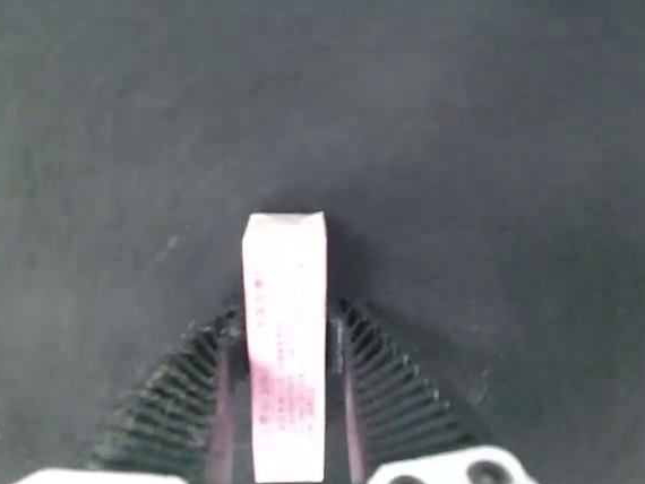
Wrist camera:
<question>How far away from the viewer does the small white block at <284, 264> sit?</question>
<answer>10.4 centimeters</answer>
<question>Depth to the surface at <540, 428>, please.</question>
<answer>13.8 centimeters</answer>
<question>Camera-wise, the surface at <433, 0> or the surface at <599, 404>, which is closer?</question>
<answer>the surface at <433, 0></answer>
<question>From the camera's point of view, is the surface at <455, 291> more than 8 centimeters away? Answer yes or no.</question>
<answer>yes</answer>
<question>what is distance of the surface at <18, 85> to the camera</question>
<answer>10.7 centimeters</answer>
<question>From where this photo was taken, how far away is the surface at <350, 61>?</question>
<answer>11.2 centimeters</answer>
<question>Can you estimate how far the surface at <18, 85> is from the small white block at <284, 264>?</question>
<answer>6.5 centimeters</answer>
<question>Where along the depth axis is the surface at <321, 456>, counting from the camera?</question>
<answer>12.3 centimeters</answer>
